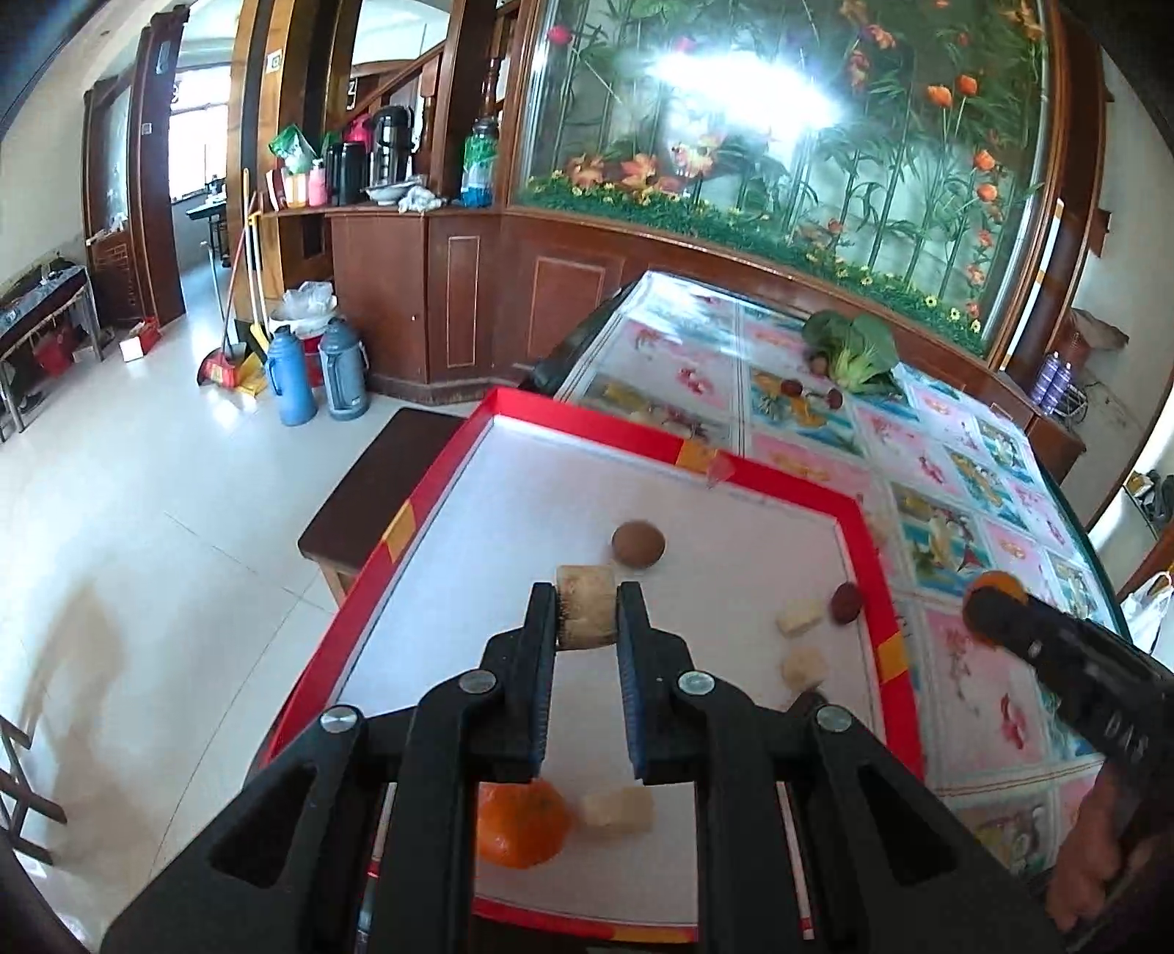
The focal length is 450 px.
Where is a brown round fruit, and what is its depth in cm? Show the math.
Position in the image: (637, 544)
Opposite edges: (619, 526), (655, 562)
Span in the image = sqrt((655 - 619)**2 + (562 - 526)**2) = 51 px
Actual span ~ 2.6 cm
Distance from the camera = focal length * actual span / span in the image = 450 * 2.6 / 51 = 22.9 cm
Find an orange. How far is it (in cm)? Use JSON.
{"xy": [523, 823], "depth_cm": 10.6}
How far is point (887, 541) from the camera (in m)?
0.290
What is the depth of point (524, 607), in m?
0.198
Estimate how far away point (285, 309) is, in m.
1.395
